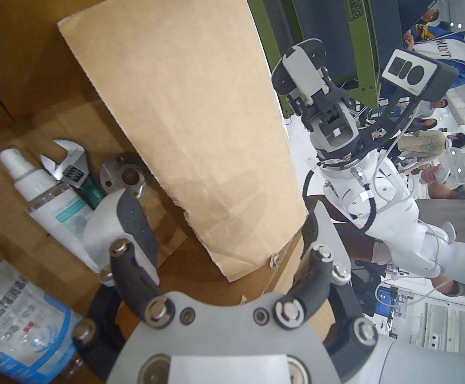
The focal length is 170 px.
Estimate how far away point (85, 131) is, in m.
0.175
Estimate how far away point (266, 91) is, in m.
0.129
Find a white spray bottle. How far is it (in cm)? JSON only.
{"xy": [47, 203], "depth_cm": 14.5}
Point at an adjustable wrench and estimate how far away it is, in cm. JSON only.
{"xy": [69, 165], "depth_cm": 15.7}
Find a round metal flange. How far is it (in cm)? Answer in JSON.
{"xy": [121, 176], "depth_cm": 19.2}
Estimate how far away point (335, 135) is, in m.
0.197
